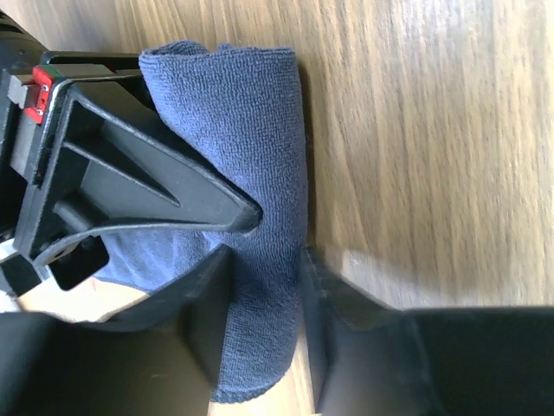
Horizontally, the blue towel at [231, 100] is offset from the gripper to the left.
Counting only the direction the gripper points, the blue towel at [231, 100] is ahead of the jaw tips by 23mm.
